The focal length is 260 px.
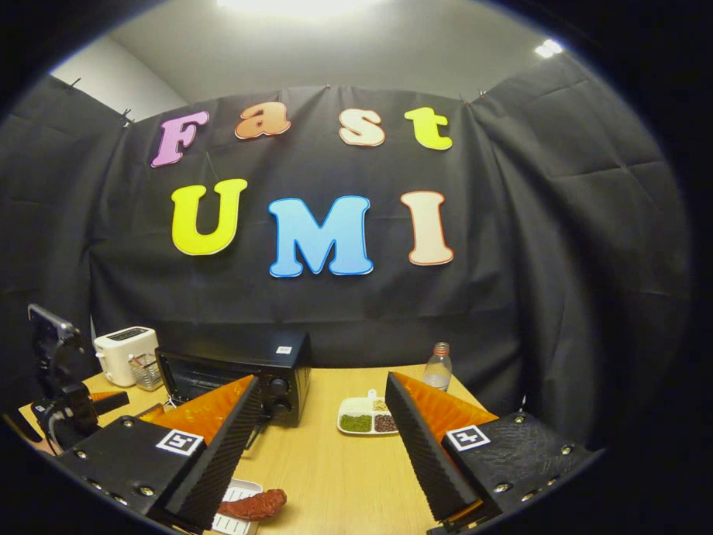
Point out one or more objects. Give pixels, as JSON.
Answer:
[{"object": "oven", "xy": [255, 371]}, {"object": "small white tray", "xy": [231, 524]}]

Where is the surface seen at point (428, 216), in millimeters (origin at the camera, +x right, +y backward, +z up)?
(254, -834, 200)

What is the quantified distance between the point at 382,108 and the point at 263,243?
82.7cm

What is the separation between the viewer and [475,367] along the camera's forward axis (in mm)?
774

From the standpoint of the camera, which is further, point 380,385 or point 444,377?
point 380,385

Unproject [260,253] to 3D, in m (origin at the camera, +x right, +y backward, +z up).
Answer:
(-0.318, -0.790, 0.056)

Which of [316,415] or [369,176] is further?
[369,176]

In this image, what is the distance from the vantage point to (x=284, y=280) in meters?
0.79

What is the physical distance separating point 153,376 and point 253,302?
44.1cm

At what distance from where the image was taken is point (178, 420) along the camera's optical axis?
2.64 inches

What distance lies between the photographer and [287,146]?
812 millimetres

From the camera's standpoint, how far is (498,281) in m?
0.82

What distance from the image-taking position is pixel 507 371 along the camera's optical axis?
749 mm

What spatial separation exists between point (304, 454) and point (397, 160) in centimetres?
101.3

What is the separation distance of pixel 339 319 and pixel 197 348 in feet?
1.50

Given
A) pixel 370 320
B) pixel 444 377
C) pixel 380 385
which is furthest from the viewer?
pixel 370 320

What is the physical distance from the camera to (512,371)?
2.445 ft

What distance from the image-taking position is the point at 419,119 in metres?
0.89
